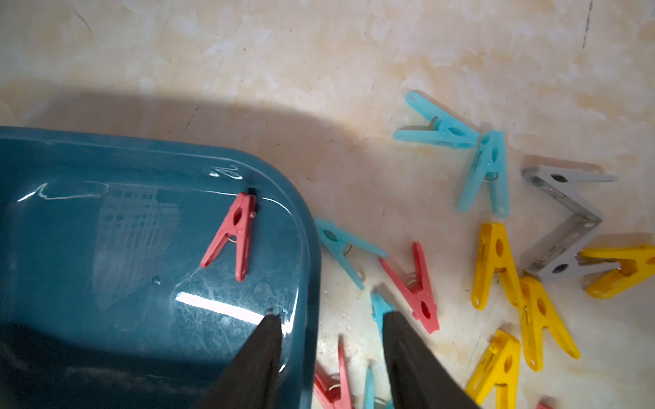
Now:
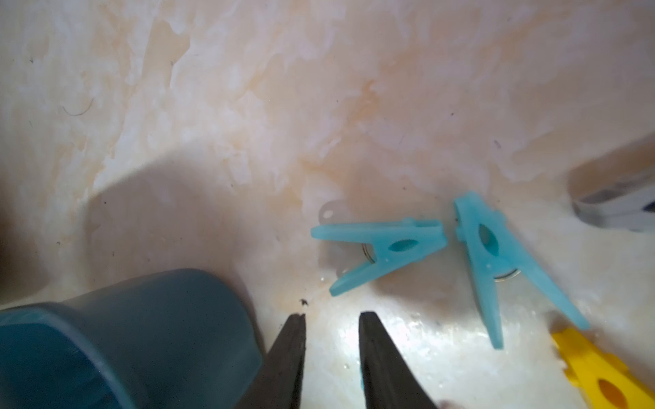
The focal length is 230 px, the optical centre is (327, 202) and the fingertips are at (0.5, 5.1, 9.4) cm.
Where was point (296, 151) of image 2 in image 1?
[424, 49]
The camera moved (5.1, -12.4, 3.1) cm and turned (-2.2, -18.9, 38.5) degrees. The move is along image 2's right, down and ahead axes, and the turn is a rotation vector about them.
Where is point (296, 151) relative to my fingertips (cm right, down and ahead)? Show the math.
Match in image 1: (424, 49)
Lens distortion: small
Without the rotation = (424, 49) rotated by (2.2, 18.9, -38.5) degrees = (377, -42)
Parallax in y = -42 - 151 = -193 px
Pixels from centre = -42 - 202 = -244 px
Depth = (focal length * move down - pixels from centre * move ahead) / parallax = (230 * (-12.4) - (-244) * 3.1) / (-193) = (-2852 - (-756.4)) / (-193) = -2095.6 / (-193) = 10.9 cm
Right of the camera ≈ -1.4 cm
Down from the camera ≈ -2.2 cm
From the fingertips = (right, down, depth) - fingertips = (-1.4, -2.2, 10.9) - (0.5, 5.1, 9.4) = (-1.9, -7.3, 1.5) cm
Between the fingers? no
